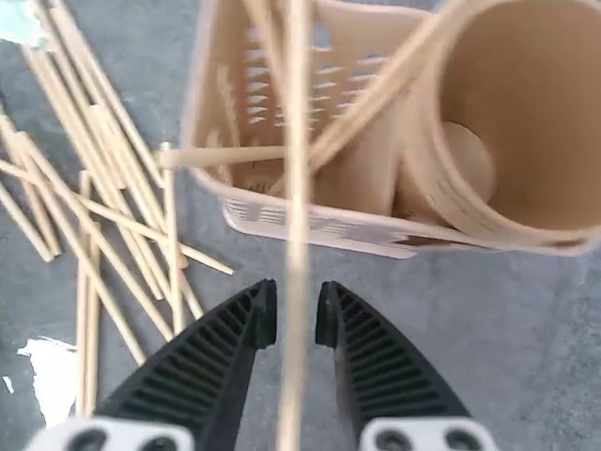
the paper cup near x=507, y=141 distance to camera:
187 mm.
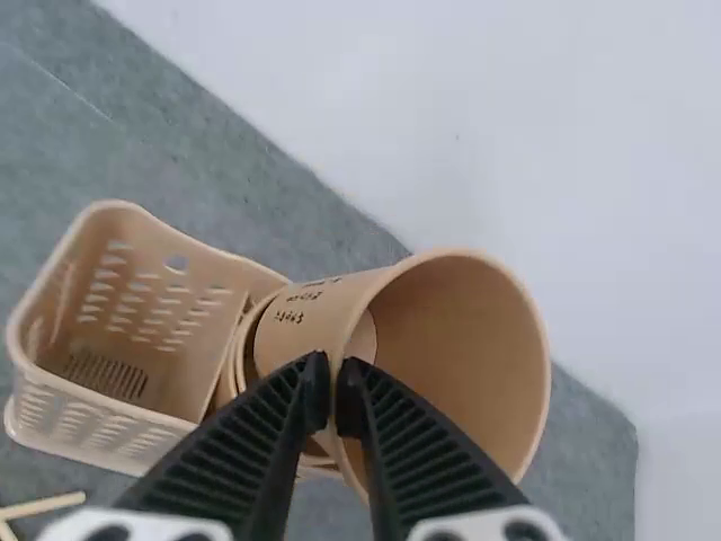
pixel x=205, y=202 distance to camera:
417 mm.
